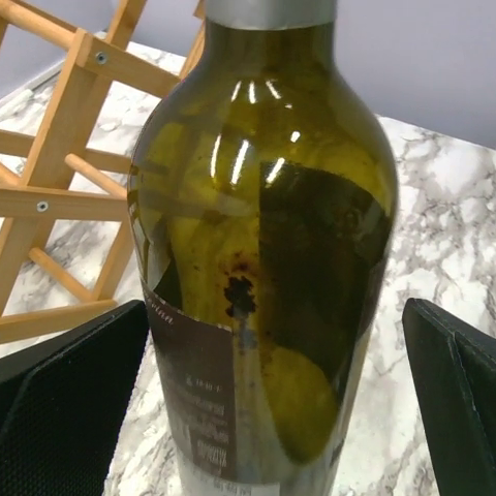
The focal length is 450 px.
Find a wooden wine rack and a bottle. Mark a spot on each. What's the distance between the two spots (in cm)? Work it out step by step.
Wooden wine rack: pixel (32, 198), depth ≈ 28.6 cm
Bottle: pixel (264, 188), depth ≈ 9.3 cm
Offset in the image plane ≈ 16.5 cm
Depth offset = 28.6 - 9.3 = 19.3 cm
Total distance = sqrt(offset in the image plane^2 + depth offset^2) = sqrt(16.5^2 + 19.3^2) = 25.4 cm
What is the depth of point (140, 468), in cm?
34.4
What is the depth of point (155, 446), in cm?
35.4
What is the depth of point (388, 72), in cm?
63.0
